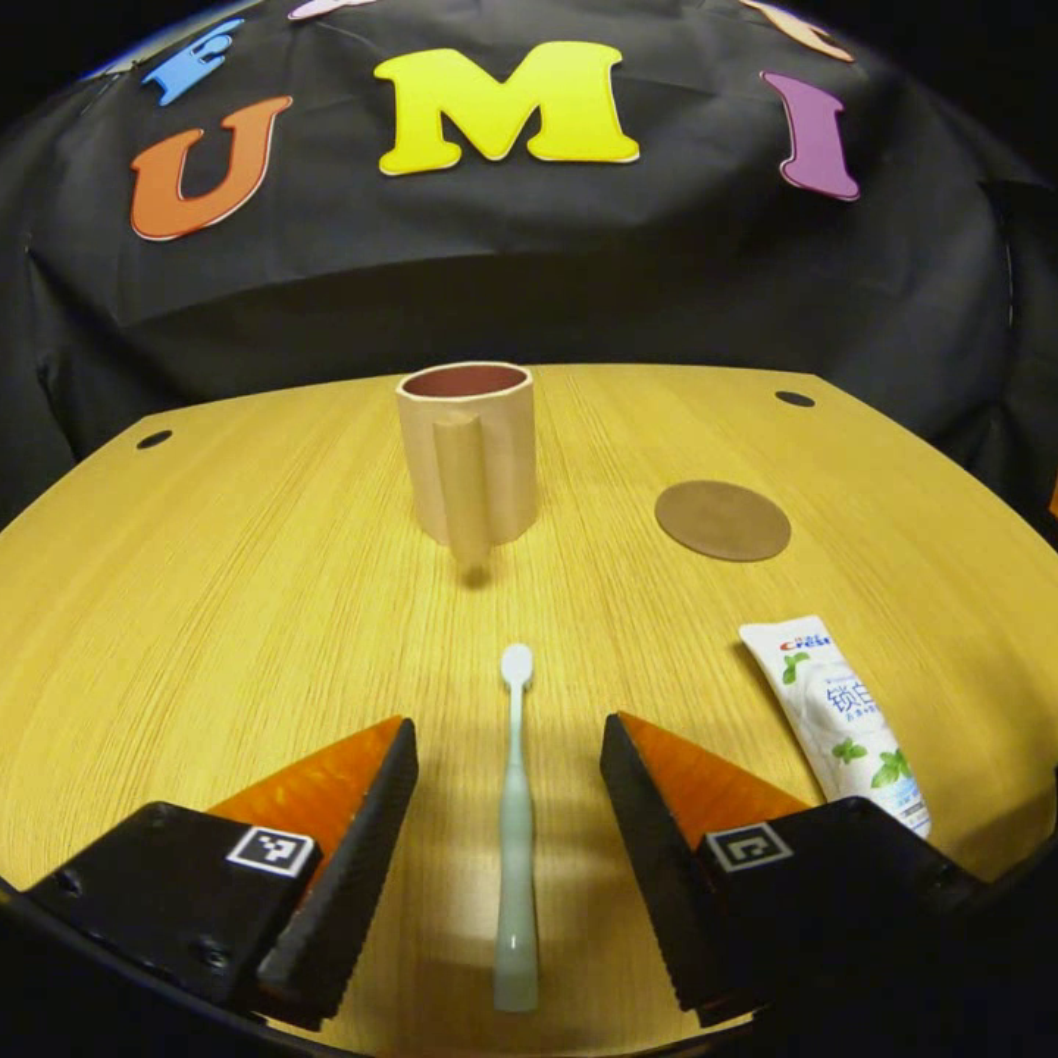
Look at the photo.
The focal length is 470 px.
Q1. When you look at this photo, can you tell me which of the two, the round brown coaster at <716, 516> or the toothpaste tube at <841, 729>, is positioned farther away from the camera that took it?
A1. The more distant is the round brown coaster.

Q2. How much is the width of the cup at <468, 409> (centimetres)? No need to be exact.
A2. Probably around 6 cm.

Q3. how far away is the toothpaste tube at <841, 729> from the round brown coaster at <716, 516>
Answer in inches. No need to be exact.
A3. Somewhere around 7 in.

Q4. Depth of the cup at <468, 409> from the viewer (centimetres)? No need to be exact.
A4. I'd say 20 cm.

